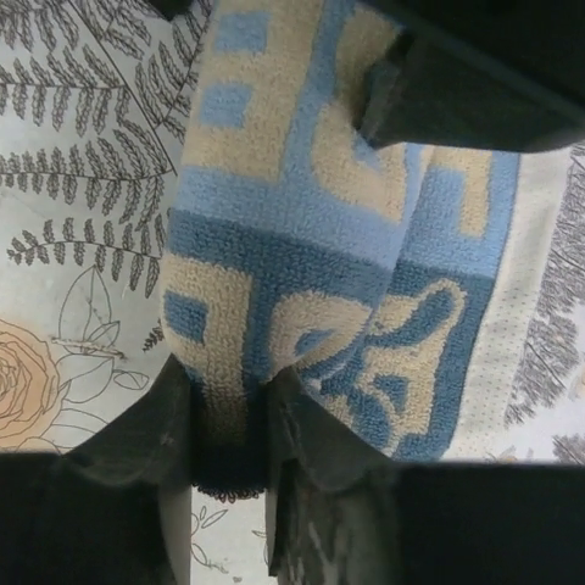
Prompt: Sideways, where's the towel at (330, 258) compared to the fingertips in cm? Return JSON. Use signs: + is right.
Response: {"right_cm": 2.1}

